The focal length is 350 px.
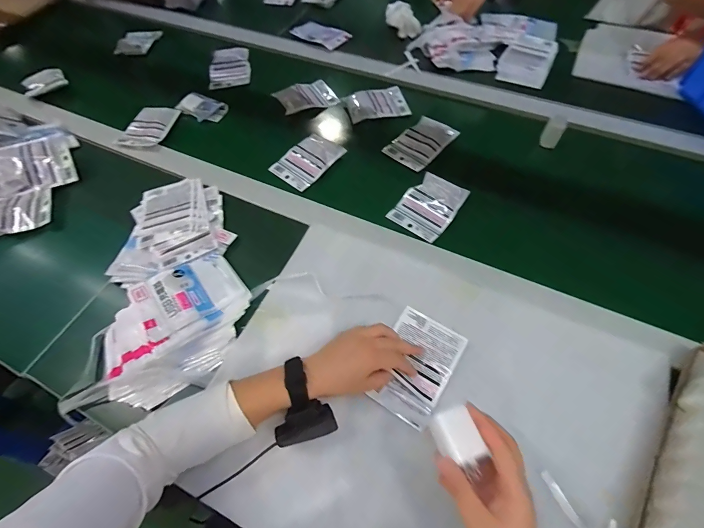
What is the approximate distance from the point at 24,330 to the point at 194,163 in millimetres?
524

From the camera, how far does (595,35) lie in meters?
0.84

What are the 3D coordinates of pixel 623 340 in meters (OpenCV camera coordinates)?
(0.363, 0.102, 0.463)

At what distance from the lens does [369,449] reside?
435mm

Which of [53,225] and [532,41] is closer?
[53,225]

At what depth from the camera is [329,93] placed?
81.1 cm

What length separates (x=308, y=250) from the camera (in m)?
0.56

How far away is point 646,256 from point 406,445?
0.59m

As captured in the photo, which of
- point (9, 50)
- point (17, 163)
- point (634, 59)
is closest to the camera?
point (17, 163)

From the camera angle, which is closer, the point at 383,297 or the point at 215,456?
the point at 215,456

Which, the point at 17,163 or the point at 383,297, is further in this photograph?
the point at 17,163

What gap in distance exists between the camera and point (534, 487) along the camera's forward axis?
39.8 cm

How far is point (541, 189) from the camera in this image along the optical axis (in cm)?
76.9

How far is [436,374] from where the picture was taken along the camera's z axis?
18.41 inches

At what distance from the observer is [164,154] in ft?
2.44

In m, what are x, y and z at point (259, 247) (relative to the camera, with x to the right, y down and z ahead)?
(-0.193, -0.035, 0.728)

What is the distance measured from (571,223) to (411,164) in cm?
37.9

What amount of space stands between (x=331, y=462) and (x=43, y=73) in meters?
1.04

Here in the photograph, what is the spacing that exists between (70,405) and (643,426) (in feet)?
2.35

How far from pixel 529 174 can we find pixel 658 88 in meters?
0.32

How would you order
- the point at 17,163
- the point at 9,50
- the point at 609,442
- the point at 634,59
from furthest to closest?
the point at 9,50
the point at 634,59
the point at 17,163
the point at 609,442

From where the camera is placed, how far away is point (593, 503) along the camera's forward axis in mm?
365

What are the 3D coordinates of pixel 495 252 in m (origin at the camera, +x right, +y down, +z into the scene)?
(0.343, -0.028, 0.828)
